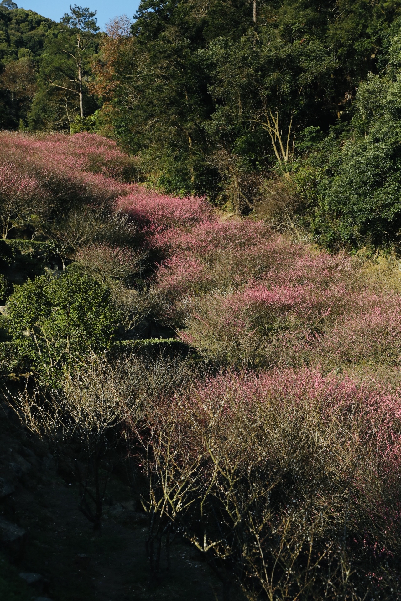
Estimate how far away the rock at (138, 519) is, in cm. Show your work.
Endpoints: (130, 518), (148, 518)
Actual size ≈ 30.8 cm
Apparent size = 148 - 130 = 18 px
Focal length ≈ 500 px
Depth = focal length * actual size / apparent size = 500 * 30.8 / 18 = 855.6 cm
